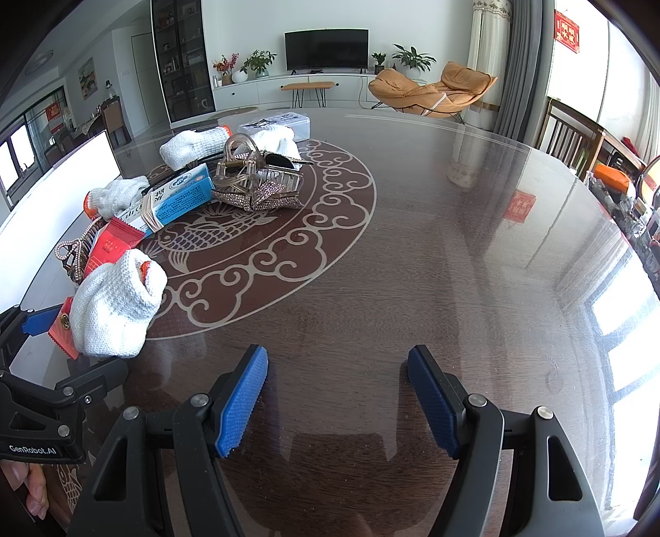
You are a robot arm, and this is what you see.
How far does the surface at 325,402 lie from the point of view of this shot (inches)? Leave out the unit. 4.4
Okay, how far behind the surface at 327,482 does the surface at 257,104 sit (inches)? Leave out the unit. 86.7
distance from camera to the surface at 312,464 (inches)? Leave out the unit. 3.7
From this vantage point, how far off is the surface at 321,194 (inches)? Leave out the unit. 8.6
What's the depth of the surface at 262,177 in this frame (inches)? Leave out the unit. 6.8
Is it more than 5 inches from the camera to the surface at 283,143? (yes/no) yes
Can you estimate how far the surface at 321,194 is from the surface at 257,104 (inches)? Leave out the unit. 117.6
